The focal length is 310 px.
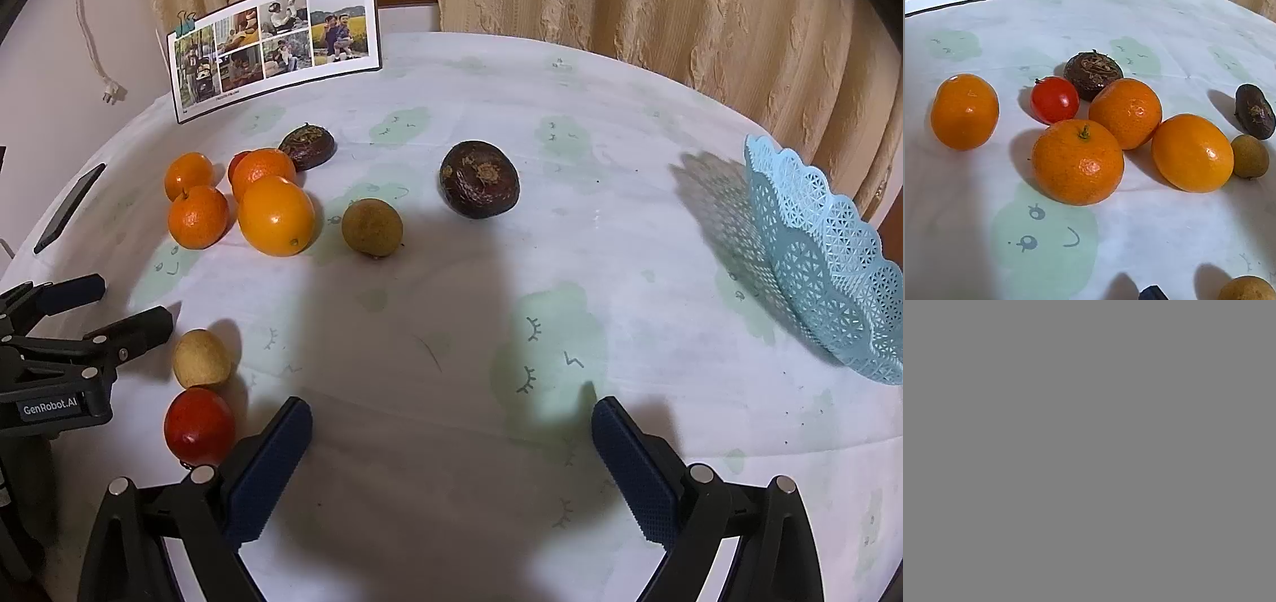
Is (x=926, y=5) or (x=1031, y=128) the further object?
(x=926, y=5)

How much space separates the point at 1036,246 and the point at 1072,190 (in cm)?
2.7

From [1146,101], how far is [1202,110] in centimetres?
8.8

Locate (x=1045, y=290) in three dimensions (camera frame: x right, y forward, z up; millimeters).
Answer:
(-16, 109, -53)

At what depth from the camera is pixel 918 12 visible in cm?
28.5

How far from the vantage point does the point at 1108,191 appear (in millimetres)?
132

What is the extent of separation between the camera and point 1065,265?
118 mm

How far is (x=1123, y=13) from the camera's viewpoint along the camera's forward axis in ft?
1.126

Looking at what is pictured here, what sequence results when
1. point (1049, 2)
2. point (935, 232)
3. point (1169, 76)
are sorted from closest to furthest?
point (935, 232) → point (1169, 76) → point (1049, 2)

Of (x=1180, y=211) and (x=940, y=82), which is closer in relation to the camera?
(x=1180, y=211)

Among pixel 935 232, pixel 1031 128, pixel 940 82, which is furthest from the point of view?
pixel 940 82

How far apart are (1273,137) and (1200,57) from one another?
0.113m

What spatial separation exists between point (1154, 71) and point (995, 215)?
0.181 metres

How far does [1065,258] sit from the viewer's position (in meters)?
0.120

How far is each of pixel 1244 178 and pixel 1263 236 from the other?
0.132ft

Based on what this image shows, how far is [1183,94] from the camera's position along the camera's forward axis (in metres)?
0.234

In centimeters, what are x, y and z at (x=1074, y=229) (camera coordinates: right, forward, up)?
(-0.6, 13.1, -3.4)

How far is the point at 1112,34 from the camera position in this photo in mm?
290

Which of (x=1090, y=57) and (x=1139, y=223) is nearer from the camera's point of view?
(x=1139, y=223)

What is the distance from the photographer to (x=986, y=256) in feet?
0.372

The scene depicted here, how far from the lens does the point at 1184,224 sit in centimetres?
14.6

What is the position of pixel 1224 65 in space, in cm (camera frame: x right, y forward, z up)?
(14.5, 30.1, 9.3)

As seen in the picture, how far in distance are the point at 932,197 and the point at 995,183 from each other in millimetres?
31
